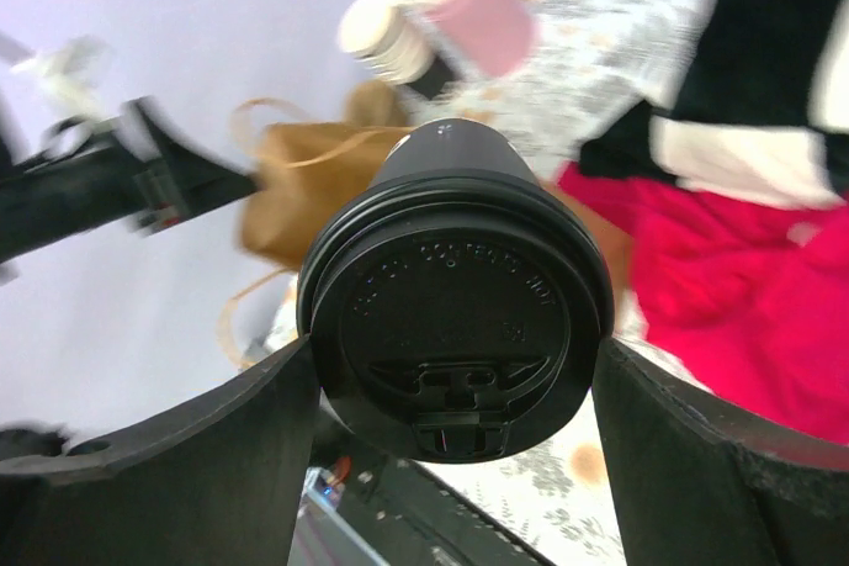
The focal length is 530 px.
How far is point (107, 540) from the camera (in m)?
0.058
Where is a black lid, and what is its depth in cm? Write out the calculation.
Location: (455, 332)
Opposite edges: (353, 202), (557, 430)
Apparent span = √((557 - 353)² + (430 - 202)²) = 306 px
True span ≈ 8.4 cm
Depth = focal length · true span / apparent span = 530 · 8.4 / 306 = 14.5 cm
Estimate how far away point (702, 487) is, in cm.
7.8
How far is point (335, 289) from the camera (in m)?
0.131
